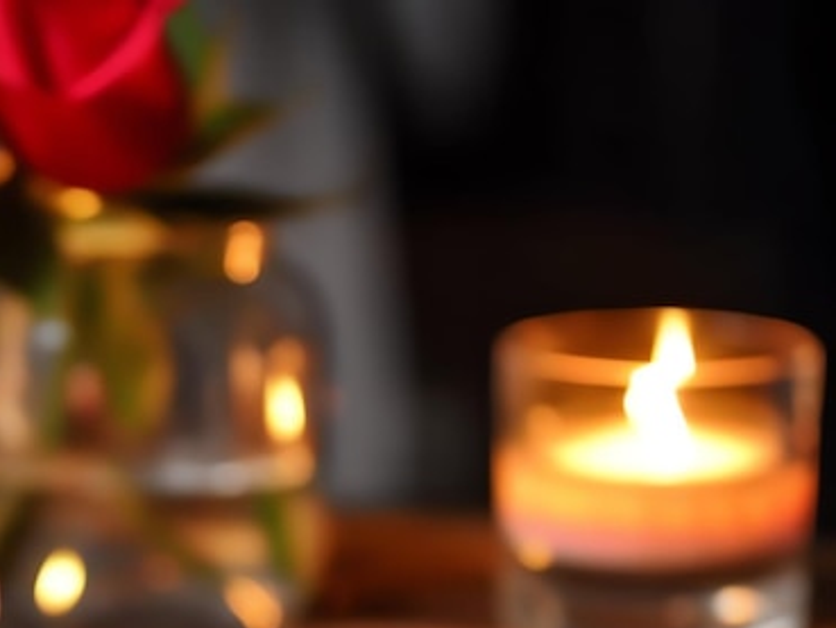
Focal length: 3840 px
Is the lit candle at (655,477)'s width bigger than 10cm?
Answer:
No
